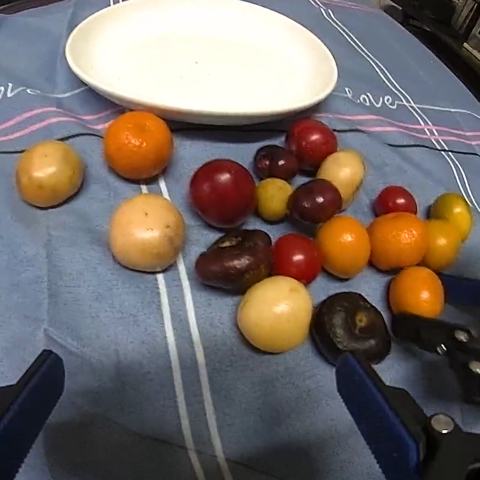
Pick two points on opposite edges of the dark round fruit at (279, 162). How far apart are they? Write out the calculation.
Real size ≈ 3.1 cm
Opposite edges: (253, 161), (298, 164)
Size in pixels = √((298 − 253)² + (164 − 161)²) = 45 px
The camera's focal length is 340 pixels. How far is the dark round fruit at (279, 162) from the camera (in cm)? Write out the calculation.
Depth = focal length × real size ÷ size in pixels = 340 × 3.1 ÷ 45 = 23.4 cm
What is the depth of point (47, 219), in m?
0.199
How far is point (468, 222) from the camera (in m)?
0.201
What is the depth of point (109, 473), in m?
0.133
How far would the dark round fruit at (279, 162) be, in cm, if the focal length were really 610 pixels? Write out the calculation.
Depth = focal length × real size ÷ size in pixels = 610 × 3.1 ÷ 45 = 42.0 cm
